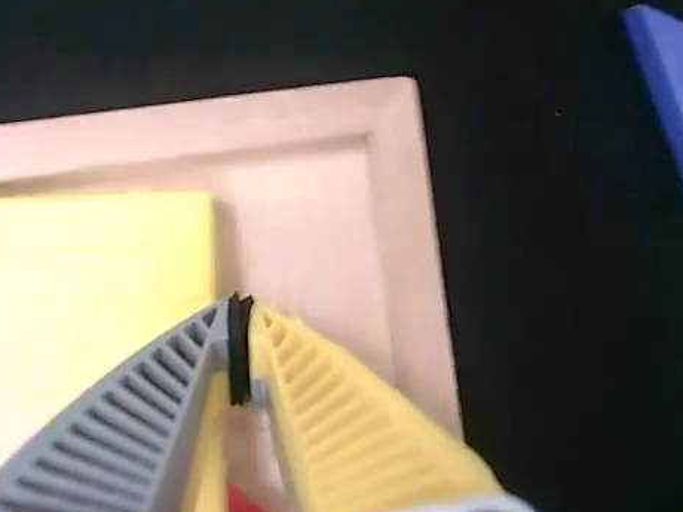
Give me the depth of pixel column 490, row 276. 14.9 centimeters.
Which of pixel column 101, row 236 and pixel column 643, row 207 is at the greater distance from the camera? Pixel column 643, row 207.
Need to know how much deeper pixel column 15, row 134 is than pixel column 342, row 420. 2.1 centimeters.
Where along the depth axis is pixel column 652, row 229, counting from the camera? 15.6 centimeters.
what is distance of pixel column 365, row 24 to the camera 14.0 centimeters.
